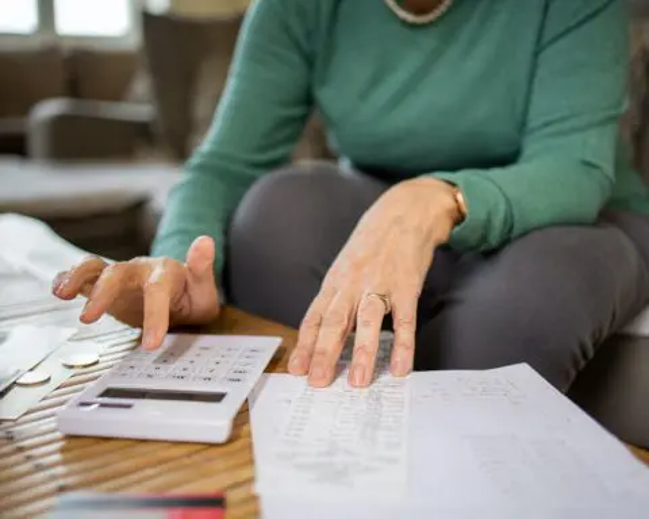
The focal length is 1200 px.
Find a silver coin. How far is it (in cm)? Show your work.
Pixel: (80, 360)
Opposite edges: (61, 362), (98, 358)
Apparent size = √((98 − 61)² + (362 − 358)²) = 37 px
Real size ≈ 2.5 cm
Depth = focal length × real size / apparent size = 1200 × 2.5 / 37 = 81.1 cm
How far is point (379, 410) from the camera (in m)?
0.728
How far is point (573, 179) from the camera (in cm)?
95.7
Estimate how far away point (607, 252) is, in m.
0.891
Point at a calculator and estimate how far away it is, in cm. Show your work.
Pixel: (173, 391)
Opposite edges: (57, 423), (279, 345)
Apparent size = √((279 − 57)² + (423 − 345)²) = 235 px
Real size ≈ 14.6 cm
Depth = focal length × real size / apparent size = 1200 × 14.6 / 235 = 74.6 cm
